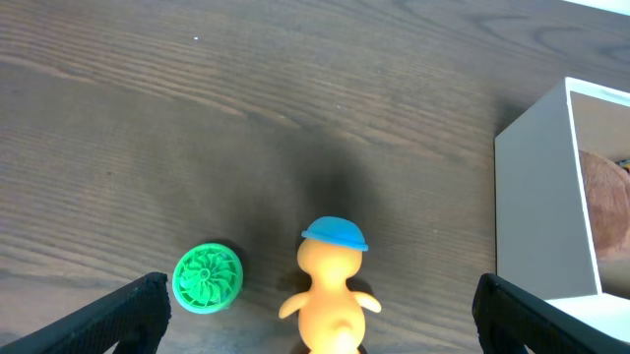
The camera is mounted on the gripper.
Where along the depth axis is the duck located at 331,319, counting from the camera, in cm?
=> approximately 21.9 centimeters
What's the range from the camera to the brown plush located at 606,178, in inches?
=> approximately 9.8 inches
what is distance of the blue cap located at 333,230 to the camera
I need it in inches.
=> approximately 9.7 inches
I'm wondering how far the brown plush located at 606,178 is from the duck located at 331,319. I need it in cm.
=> approximately 24.1 centimeters
